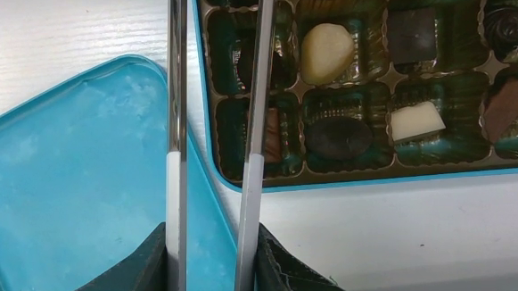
Aligning the TCP with the tray @ (51,178) requires a shift to the left.
Along the gripper's pointing direction, the tray @ (51,178) lies ahead of the fingertips by 9 cm.
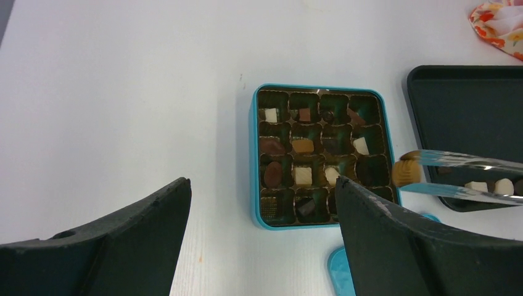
Aligning the TCP with the dark chocolate @ (273,175) requires a shift to the right.
Along the gripper's pointing direction, the dark chocolate @ (273,175) lies ahead of the fingertips by 11 cm.
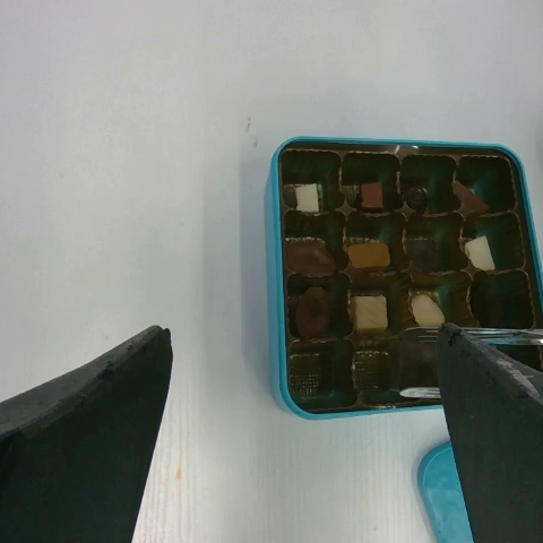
Along the gripper's pointing direction, the dark chocolate @ (312,313) lies ahead of the fingertips by 11 cm.
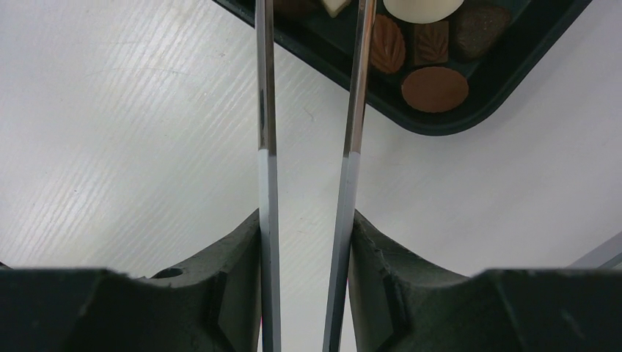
Along the gripper's pointing direction, the dark chocolate @ (387,54) lies ahead of the fingertips by 8 cm.
